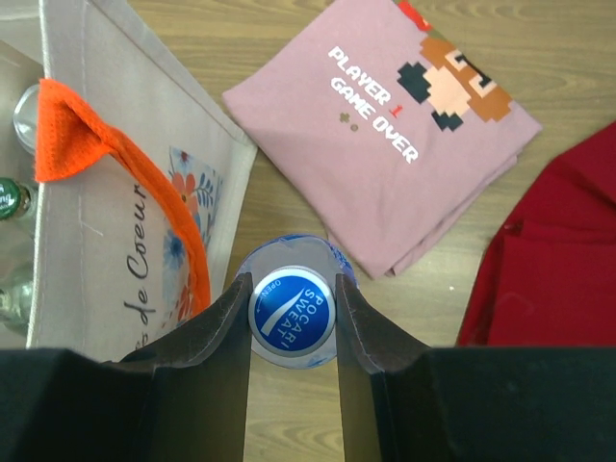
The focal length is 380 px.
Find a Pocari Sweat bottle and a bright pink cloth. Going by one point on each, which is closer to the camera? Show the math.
Pocari Sweat bottle: at (294, 269), depth: about 12.7 cm
Bright pink cloth: at (371, 111), depth: about 37.0 cm
Comparison: 12.7 < 37.0
Answer: Pocari Sweat bottle
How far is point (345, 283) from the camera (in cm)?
13.0
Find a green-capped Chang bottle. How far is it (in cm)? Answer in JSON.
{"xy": [17, 196], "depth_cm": 23.4}
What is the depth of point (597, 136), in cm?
36.0
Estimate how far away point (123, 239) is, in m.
0.190
